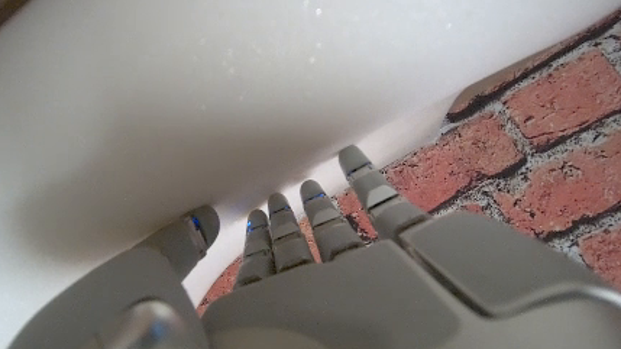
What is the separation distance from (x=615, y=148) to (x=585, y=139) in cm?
2.2

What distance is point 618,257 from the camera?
338mm

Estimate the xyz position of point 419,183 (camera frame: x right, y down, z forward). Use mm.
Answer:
(111, 10, 376)

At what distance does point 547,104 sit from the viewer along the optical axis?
1.200 feet

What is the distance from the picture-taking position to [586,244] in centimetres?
34.3

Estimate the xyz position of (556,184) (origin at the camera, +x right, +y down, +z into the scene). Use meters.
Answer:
(0.223, 0.010, 0.355)

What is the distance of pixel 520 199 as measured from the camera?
1.175 ft

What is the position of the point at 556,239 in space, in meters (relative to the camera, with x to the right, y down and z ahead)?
(0.220, 0.056, 0.348)

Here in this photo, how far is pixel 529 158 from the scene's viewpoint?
1.187 ft

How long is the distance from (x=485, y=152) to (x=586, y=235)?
0.103 m

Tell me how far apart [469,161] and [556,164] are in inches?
2.71

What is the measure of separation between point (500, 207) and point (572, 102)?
110mm

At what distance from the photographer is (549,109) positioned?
0.365m

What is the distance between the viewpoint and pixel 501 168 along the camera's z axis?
364mm

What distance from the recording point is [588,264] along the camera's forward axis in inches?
13.41

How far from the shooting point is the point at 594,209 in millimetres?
347

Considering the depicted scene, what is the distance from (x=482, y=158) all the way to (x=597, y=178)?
8.7cm

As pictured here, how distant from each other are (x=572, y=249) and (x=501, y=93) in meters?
0.148
